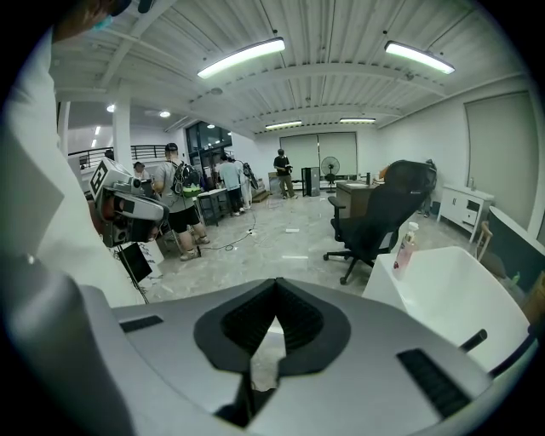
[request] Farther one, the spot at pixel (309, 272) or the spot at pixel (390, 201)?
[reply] spot at pixel (309, 272)
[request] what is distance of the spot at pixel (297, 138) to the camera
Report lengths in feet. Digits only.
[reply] 16.4
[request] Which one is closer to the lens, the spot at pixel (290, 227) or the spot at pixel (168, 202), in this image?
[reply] spot at pixel (168, 202)
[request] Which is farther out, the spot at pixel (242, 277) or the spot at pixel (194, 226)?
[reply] spot at pixel (194, 226)
